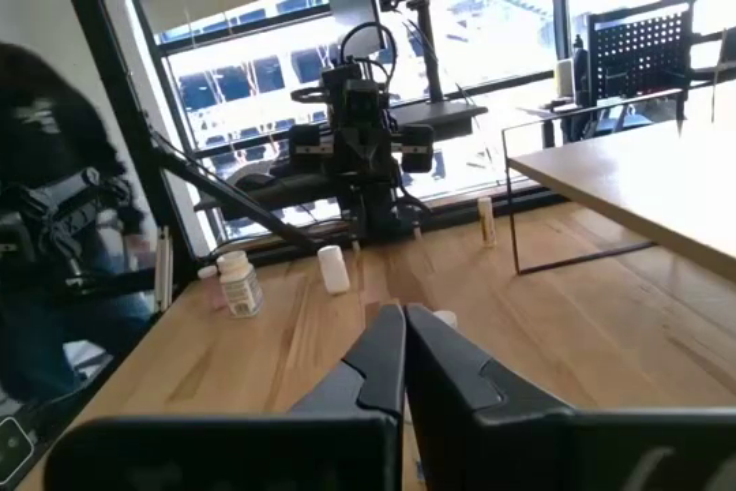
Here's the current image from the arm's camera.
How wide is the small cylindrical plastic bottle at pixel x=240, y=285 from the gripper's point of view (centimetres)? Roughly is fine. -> Around 4 cm, I'd say.
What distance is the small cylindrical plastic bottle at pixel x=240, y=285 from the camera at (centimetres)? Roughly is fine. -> Somewhere near 58 cm.
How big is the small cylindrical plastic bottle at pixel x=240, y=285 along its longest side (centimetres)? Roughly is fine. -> Looks like 9 cm.
